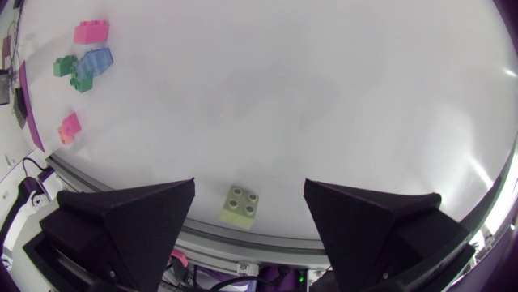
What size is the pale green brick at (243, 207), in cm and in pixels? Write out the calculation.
Physical size ≈ 2.9 cm
Opposite edges: (225, 201), (255, 212)
Size in the image = √((255 - 225)² + (212 - 201)²) = 32 px
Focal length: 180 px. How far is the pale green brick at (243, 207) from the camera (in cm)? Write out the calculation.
Distance from the camera = focal length · physical size / size in the image = 180 · 2.9 / 32 = 16.3 cm
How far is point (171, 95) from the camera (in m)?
0.147
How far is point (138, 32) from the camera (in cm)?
12.4
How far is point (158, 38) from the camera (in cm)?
12.5
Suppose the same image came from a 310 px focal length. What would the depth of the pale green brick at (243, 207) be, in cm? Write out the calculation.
Distance from the camera = focal length · physical size / size in the image = 310 · 2.9 / 32 = 28.1 cm
